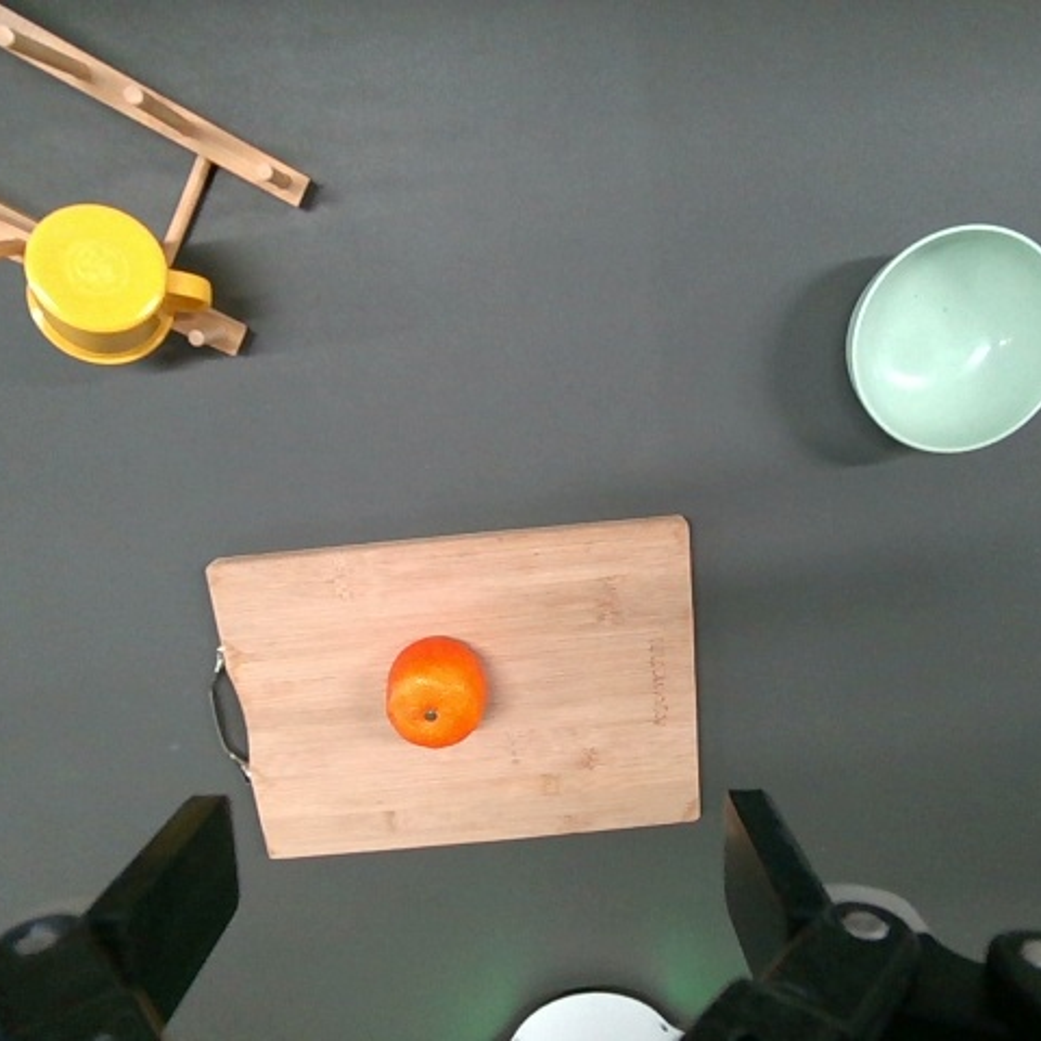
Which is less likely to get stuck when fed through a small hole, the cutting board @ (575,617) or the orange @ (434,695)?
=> the orange
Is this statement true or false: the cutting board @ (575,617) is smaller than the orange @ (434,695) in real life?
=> false
